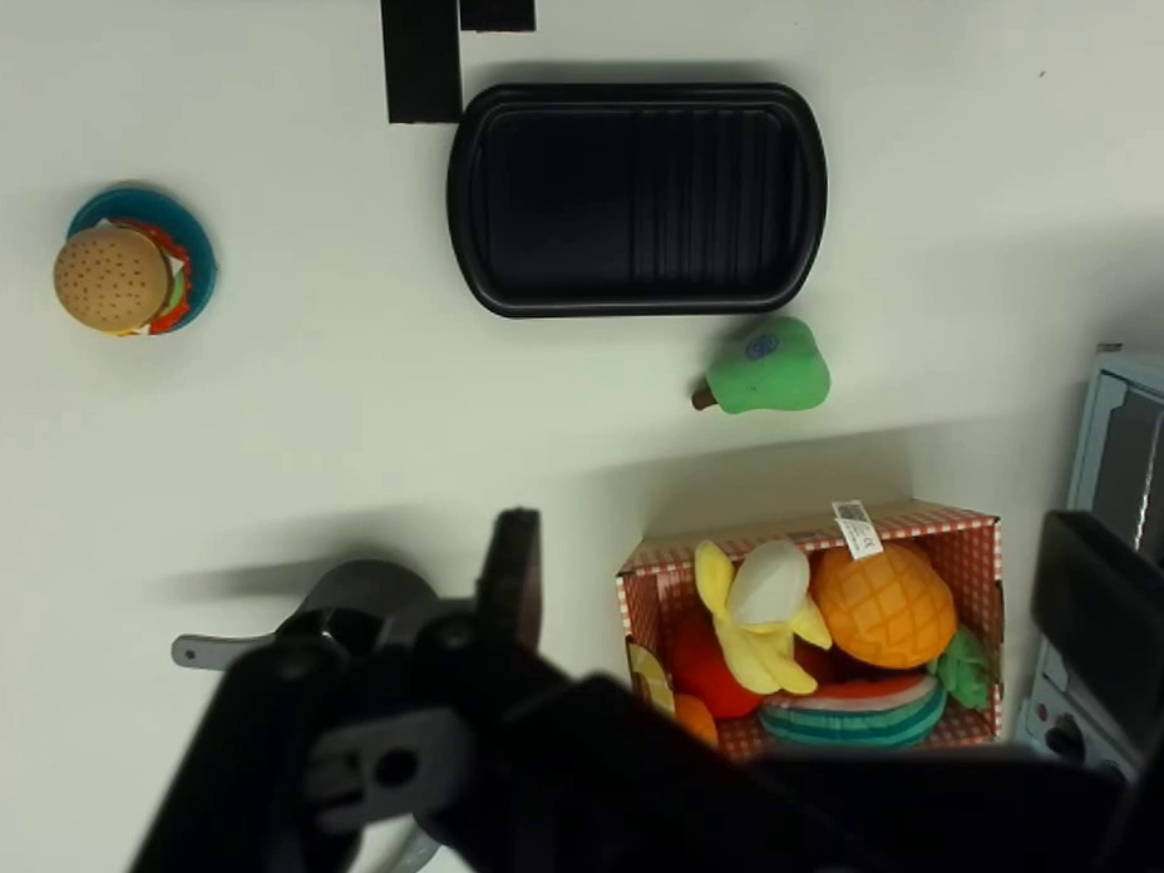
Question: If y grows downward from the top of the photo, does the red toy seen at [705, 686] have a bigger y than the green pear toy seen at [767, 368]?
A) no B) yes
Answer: B) yes

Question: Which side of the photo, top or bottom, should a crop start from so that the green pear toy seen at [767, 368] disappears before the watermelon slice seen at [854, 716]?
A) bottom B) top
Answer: B) top

